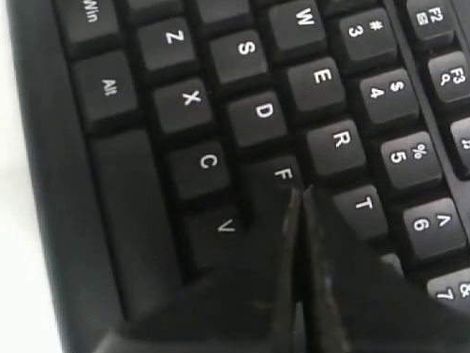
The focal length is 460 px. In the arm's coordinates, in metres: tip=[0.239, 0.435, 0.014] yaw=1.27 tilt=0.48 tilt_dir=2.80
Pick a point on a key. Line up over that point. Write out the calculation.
Key: at (132, 202)
Where the gripper would land: (299, 242)
Error right in the image: about -0.047 m
Error up in the image: about 0.010 m
Image right, in the arm's axes = (cos(yaw), sin(yaw)) = (cos(1.27), sin(1.27)) = (0.296, 0.955)
Image up, in the arm's axes = (-sin(yaw), cos(yaw)) = (-0.955, 0.296)
Move = error right * image right + error up * image up = -0.047 * (0.296, 0.955) + 0.010 * (-0.955, 0.296) = (-0.023, -0.042) m
New position = tip + move = (0.239, 0.435) + (-0.023, -0.042) = (0.216, 0.393) m
Distance to move = sqrt((-0.023)^2 + (-0.042)^2) = 0.048 m
Already lined up (within 0.02 m)? 0.048 >= 0.02, so no
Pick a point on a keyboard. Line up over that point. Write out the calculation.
Keyboard: at (203, 51)
Where the gripper would land: (299, 242)
Error right in the image: about -0.029 m
Error up in the image: about 0.054 m
Image right, in the arm's axes = (cos(yaw), sin(yaw)) = (cos(1.27), sin(1.27)) = (0.296, 0.955)
Image up, in the arm's axes = (-sin(yaw), cos(yaw)) = (-0.955, 0.296)
Move = error right * image right + error up * image up = -0.029 * (0.296, 0.955) + 0.054 * (-0.955, 0.296) = (-0.060, -0.012) m
New position = tip + move = (0.239, 0.435) + (-0.060, -0.012) = (0.179, 0.423) m
Distance to move = sqrt((-0.060)^2 + (-0.012)^2) = 0.061 m
Already lined up (within 0.02 m)? 0.061 >= 0.02, so no
